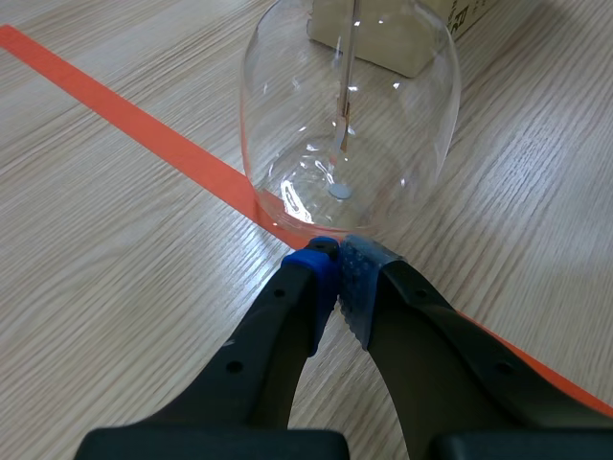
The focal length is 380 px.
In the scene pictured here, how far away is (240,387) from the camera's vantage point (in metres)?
0.07

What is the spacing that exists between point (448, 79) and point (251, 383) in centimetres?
25.3

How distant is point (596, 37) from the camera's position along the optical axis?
27.3 centimetres

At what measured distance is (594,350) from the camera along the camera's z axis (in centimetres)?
15.7

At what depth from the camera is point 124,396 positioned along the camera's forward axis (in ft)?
0.49

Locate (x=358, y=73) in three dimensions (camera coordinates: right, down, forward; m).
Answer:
(0.037, -0.125, 0.284)

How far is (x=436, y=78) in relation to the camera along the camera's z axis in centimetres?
26.3

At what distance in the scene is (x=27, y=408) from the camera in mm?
149

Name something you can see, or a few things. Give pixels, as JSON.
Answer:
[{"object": "thin metal rod", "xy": [347, 96]}]

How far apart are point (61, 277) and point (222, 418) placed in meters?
0.15

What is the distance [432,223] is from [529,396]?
12.9 cm

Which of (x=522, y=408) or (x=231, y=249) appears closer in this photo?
(x=522, y=408)

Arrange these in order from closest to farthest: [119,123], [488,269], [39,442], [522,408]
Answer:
[522,408]
[39,442]
[488,269]
[119,123]

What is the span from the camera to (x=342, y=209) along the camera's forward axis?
0.22 m

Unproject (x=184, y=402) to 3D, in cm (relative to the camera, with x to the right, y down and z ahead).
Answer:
(-2.3, 3.0, 7.0)

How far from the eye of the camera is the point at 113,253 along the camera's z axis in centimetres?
18.5

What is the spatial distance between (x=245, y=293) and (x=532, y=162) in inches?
6.86

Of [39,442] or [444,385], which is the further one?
[39,442]
